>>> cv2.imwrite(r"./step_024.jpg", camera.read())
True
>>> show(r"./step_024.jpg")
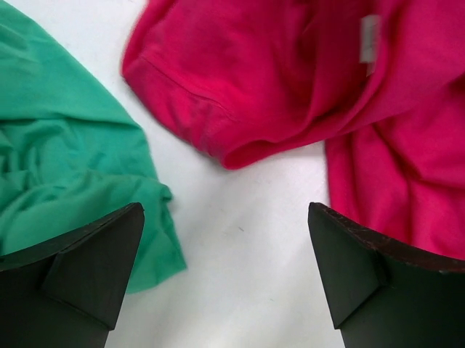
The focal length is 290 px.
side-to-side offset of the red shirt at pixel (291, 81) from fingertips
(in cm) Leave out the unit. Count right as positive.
4.7
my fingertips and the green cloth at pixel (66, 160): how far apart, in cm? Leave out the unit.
16.2
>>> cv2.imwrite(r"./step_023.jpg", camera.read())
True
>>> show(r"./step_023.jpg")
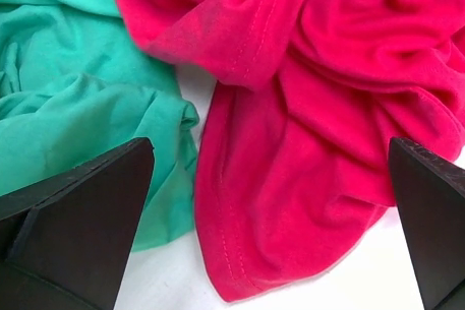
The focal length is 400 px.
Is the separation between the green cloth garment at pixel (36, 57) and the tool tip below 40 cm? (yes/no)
Yes.
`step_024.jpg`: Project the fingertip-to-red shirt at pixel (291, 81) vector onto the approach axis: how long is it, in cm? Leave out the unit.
10.2
